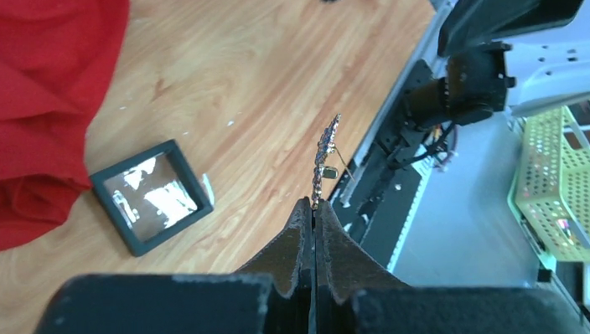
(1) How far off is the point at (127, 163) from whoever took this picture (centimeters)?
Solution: Roughly 28.5 centimeters.
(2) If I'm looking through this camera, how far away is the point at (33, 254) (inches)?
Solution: 10.0 inches from the camera.
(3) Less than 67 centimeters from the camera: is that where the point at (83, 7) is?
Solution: yes
